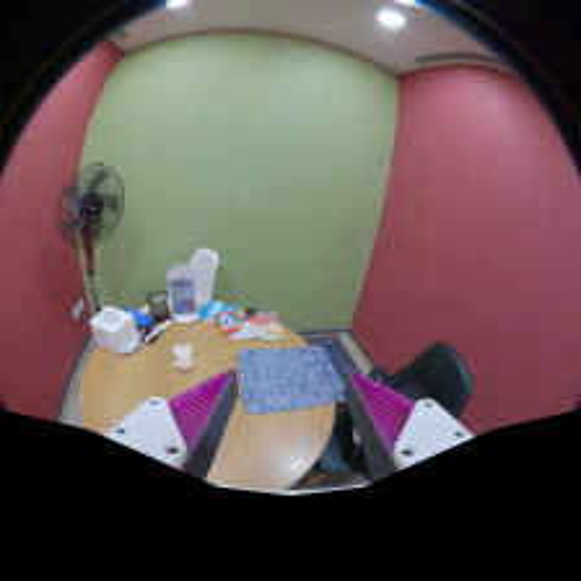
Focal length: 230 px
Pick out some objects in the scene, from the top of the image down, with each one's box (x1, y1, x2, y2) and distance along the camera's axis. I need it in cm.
1. white tissue box: [91, 306, 140, 355]; 52.1 cm
2. blue box: [124, 309, 153, 329]; 67.9 cm
3. snack packet: [215, 311, 241, 335]; 79.2 cm
4. snack packet: [249, 311, 278, 327]; 88.7 cm
5. snack packet: [231, 322, 262, 340]; 80.5 cm
6. snack packet: [262, 324, 285, 340]; 83.3 cm
7. black chair: [301, 342, 472, 485]; 72.4 cm
8. blue patterned placemat: [236, 348, 345, 415]; 63.4 cm
9. white display stand: [104, 397, 187, 469]; 6.7 cm
10. white display stand: [392, 399, 475, 469]; 6.8 cm

